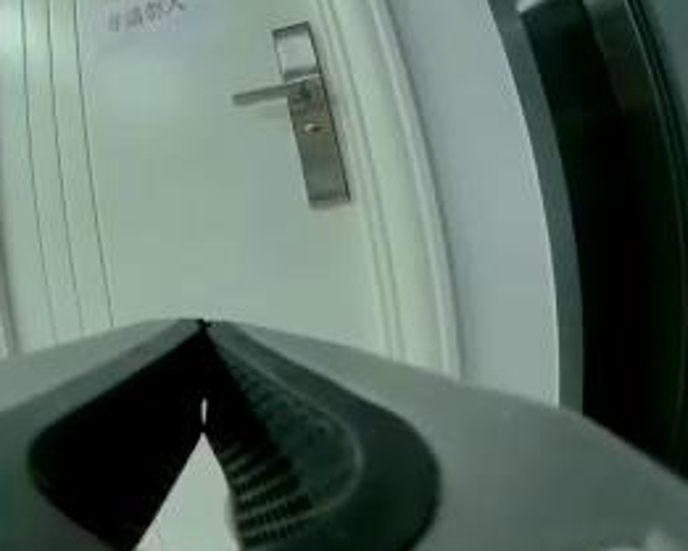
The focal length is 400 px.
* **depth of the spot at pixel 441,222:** 67.5 centimeters
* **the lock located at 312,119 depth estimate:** 66.7 centimeters
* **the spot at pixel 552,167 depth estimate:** 62.5 centimeters
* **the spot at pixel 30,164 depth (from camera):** 68.8 centimeters
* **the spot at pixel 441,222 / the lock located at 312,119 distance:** 27.7 centimeters
